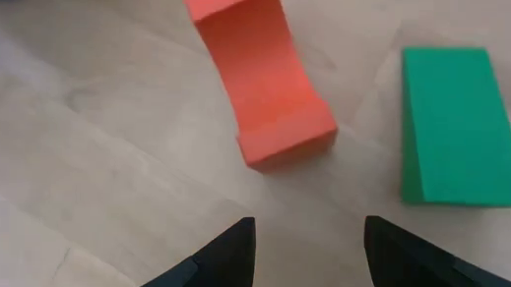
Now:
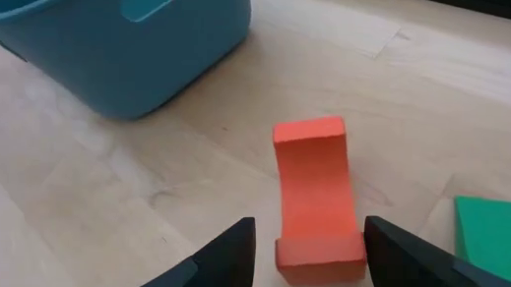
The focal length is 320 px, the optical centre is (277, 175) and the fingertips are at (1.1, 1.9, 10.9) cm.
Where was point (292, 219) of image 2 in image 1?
[243, 105]
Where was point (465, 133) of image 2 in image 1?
out of view
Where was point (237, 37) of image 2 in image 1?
out of view
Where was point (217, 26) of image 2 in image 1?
out of view
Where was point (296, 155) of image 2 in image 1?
[224, 30]
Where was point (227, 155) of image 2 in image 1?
[143, 32]
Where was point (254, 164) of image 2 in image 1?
[178, 40]
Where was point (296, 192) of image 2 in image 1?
[237, 73]
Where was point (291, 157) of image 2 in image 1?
[219, 33]
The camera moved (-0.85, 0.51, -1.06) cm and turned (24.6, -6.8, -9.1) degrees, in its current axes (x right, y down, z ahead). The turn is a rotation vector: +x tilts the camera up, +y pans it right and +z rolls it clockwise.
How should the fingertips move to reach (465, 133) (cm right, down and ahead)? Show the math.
In image 1: out of view, so can't triangulate
Estimated depth ≈ 14.5 cm
Right of the camera = (x - centre x) × depth / focal length = (465 - 277) × 14.5 / 320 = 8.5 cm
Down from the camera = (y - centre y) × depth / focal length = (133 - 175) × 14.5 / 320 = -1.9 cm
From the fingertips = (right, down, depth) - fingertips = (8.5, -1.9, 14.5) - (1.1, 1.9, 10.9) = (7.4, -3.8, 3.6) cm
Between the fingers? no
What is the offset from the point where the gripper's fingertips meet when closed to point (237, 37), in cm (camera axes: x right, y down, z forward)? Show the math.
In image 1: out of view, so can't triangulate
Estimated depth ≈ 19.7 cm
Right of the camera = (x - centre x) × depth / focal length = (237 - 277) × 19.7 / 320 = -2.5 cm
Down from the camera = (y - centre y) × depth / focal length = (37 - 175) × 19.7 / 320 = -8.5 cm
From the fingertips = (right, down, depth) - fingertips = (-2.5, -8.5, 19.7) - (1.1, 1.9, 10.9) = (-3.6, -10.4, 8.8) cm
Between the fingers? no
